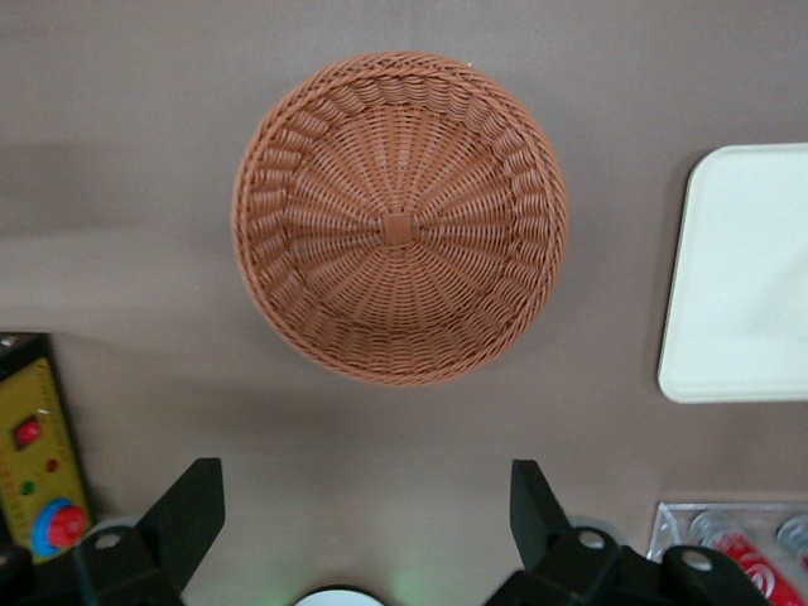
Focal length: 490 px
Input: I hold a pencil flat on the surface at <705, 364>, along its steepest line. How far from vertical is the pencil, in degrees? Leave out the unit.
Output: 90
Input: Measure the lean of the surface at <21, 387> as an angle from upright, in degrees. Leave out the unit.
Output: 2
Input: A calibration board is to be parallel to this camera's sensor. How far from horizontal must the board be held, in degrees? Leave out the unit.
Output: 19
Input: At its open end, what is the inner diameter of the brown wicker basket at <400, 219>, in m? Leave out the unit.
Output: 0.272
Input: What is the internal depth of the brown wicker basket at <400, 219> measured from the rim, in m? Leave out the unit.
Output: 0.044
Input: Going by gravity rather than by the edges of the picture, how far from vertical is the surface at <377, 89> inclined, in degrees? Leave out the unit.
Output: 24
